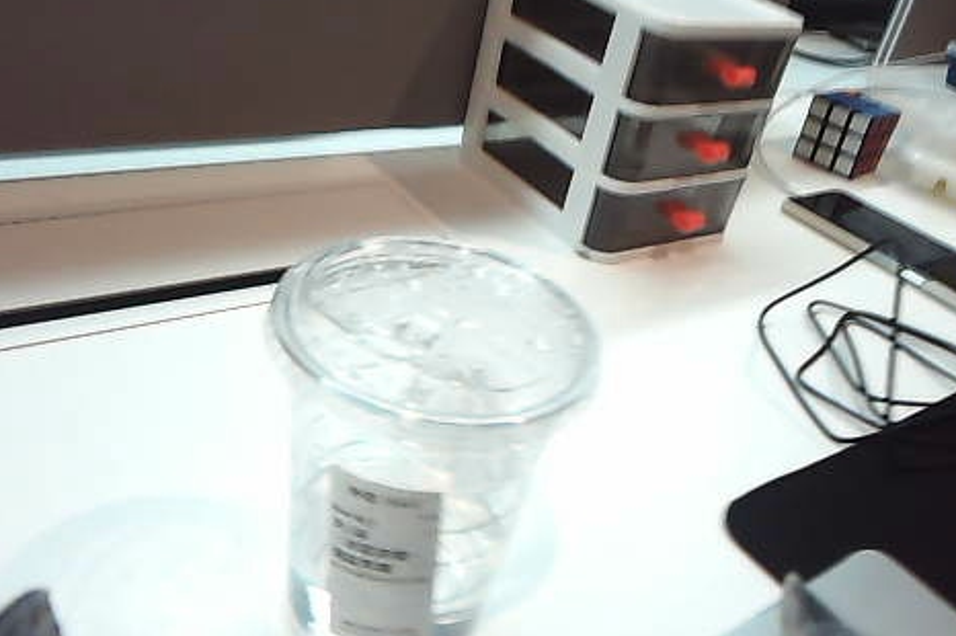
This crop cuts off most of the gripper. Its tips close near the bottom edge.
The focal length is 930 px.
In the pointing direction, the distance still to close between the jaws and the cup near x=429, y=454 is 11.8 cm.
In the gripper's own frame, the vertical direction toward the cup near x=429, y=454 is down.
